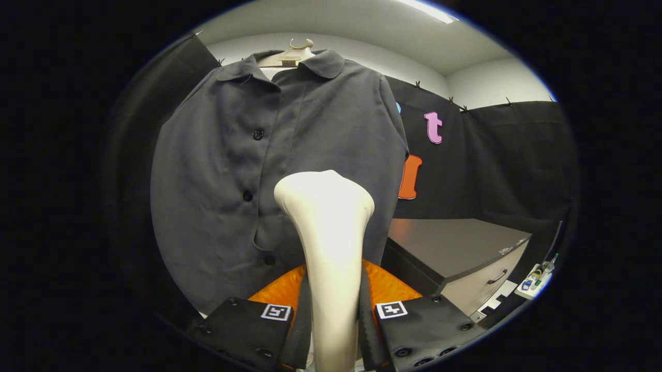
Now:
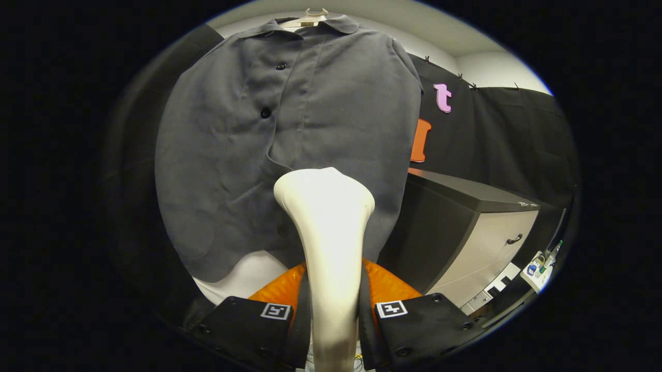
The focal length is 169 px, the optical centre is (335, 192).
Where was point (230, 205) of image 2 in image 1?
[226, 273]
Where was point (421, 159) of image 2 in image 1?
[411, 196]
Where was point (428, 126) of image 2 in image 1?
[419, 161]
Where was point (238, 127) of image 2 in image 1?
[223, 207]
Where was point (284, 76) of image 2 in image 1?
[261, 150]
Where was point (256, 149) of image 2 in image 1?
[242, 230]
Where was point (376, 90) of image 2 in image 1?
[357, 162]
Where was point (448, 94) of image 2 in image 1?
[438, 123]
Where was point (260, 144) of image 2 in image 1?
[245, 226]
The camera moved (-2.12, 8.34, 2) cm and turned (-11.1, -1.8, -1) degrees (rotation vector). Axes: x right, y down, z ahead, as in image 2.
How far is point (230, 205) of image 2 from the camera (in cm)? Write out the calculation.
Same point in image 1: (226, 273)
Lens distortion: too large to triangulate
Depth by eye ~ 21.2 cm
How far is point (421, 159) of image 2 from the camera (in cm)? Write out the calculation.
Same point in image 1: (411, 196)
Lens distortion: too large to triangulate
Depth by eye ~ 100.1 cm
